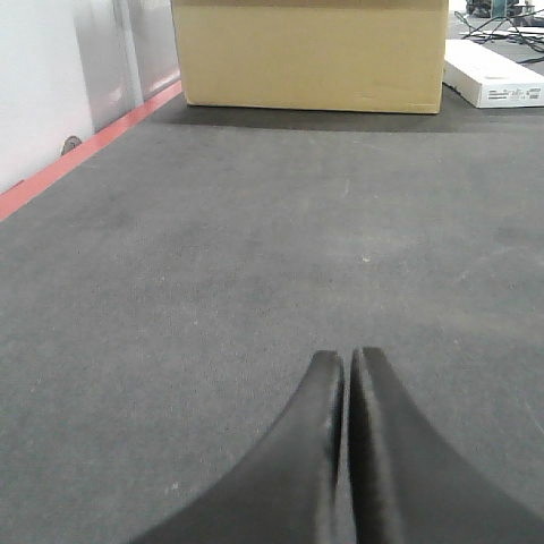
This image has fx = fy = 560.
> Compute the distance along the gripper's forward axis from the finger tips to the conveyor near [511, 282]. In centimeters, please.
32.4 cm
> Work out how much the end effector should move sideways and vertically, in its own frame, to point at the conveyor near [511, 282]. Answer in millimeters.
right: 141 mm, down: 131 mm
